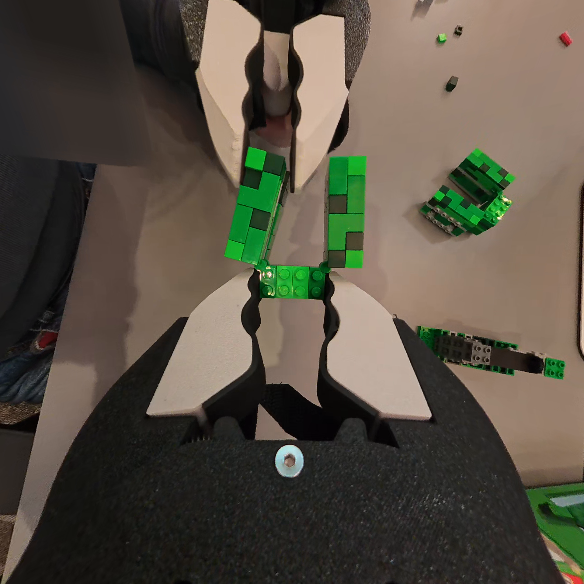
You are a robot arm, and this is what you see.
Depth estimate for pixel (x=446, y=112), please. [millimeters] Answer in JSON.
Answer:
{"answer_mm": 281}
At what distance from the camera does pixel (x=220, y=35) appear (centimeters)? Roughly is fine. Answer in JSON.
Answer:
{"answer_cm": 12}
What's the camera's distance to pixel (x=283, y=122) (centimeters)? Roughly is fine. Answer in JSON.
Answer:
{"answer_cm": 17}
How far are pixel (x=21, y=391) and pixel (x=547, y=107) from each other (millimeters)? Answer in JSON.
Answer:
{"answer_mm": 730}
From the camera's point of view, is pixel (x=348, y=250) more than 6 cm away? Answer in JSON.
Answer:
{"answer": true}
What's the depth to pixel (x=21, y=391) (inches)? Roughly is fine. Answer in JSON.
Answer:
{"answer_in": 12}
